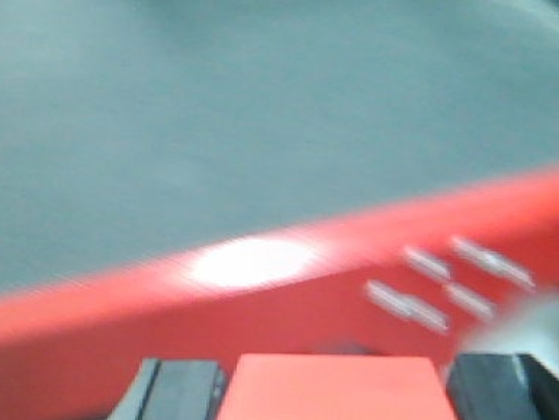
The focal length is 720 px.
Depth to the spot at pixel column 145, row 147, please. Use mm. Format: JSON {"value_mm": 628}
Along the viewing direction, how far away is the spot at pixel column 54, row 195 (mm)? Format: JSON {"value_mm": 582}
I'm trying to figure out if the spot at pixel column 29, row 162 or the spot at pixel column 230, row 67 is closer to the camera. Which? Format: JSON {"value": "spot at pixel column 29, row 162"}
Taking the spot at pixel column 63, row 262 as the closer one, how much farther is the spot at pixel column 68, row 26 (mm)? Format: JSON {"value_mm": 289}
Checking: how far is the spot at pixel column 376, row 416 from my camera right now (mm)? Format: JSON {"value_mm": 96}
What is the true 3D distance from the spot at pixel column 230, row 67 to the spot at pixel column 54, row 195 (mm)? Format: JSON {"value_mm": 233}
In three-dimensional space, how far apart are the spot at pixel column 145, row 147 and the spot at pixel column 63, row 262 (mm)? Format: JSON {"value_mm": 144}
